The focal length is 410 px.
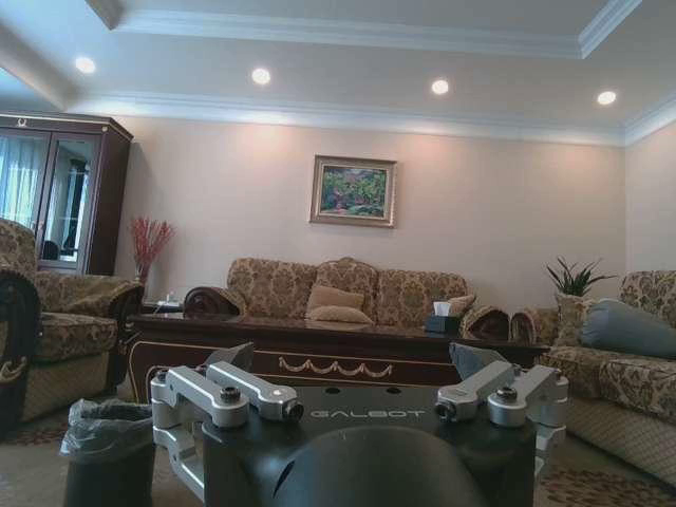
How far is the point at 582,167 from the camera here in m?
3.916

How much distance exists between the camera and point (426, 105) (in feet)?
12.540

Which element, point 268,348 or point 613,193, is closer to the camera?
point 268,348

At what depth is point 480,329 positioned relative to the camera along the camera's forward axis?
9.189 feet

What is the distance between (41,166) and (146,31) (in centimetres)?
150.6

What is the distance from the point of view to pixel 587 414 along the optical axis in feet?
6.349

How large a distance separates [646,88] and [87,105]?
4979 mm

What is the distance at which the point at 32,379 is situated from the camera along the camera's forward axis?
1.685m

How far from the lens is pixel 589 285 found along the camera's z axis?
148.06 inches

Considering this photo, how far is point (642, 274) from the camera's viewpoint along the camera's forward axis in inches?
98.25

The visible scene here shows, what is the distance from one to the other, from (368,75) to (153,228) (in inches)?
91.82

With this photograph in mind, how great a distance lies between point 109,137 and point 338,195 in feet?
6.807

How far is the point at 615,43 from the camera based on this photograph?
280.3cm

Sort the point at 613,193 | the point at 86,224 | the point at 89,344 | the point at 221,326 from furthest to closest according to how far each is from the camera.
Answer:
the point at 613,193 → the point at 86,224 → the point at 89,344 → the point at 221,326

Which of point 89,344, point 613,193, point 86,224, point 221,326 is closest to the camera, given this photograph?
point 221,326

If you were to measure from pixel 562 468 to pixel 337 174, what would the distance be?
9.500ft

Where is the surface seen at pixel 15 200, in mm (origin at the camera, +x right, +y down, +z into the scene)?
(-2718, -487, 3514)

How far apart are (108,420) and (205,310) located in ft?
5.961

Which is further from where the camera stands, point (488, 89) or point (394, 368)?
point (488, 89)

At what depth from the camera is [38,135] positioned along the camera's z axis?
3.519 m

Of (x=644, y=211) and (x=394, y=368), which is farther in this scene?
(x=644, y=211)

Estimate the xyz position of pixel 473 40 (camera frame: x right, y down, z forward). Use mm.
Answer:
(1027, -1569, 2968)

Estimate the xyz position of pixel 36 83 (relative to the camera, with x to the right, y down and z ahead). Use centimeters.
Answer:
(-260.8, -152.7, 361.3)
